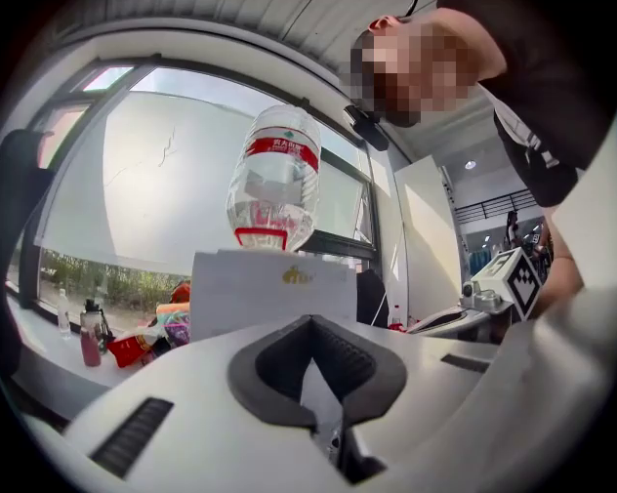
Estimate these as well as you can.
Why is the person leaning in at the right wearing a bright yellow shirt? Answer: The person's shirt is dark, not bright yellow.
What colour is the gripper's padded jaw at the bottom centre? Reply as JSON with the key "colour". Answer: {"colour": "black"}
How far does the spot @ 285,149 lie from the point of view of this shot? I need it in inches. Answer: approx. 11.5 inches
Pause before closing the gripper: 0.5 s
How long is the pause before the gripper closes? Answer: The pause before the gripper closes is 0.5 s.
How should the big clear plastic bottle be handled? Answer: Grip it gently and keep it steady.
